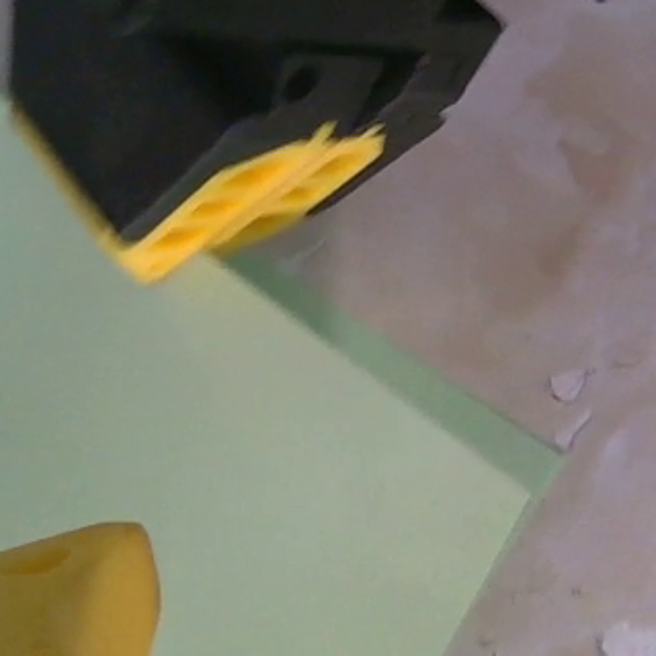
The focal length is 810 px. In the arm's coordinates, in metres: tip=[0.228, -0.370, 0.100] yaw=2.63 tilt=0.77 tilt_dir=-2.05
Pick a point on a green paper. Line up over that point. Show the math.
Green paper: pixel (337, 458)
Going straight down, the gripper lands at: (449, 561)
Offset right in the image ~ -0.021 m
Offset up in the image ~ 0.018 m
Image right, in the arm's axes = (cos(yaw), sin(yaw)) = (cos(2.63), sin(2.63)) = (-0.872, 0.490)
Image up, in the arm's axes = (-sin(yaw), cos(yaw)) = (-0.490, -0.872)
Move = offset right * image right + offset up * image up = -0.021 * (-0.872, 0.490) + 0.018 * (-0.490, -0.872) = (0.009, -0.026) m
Goal = tip + move = (0.228, -0.370) + (0.009, -0.026) = (0.237, -0.396) m
Distance to move = sqrt(0.009**2 + (-0.026)**2) = 0.028 m
Lined up already (within 0.02 m)? 0.028 >= 0.02, so no
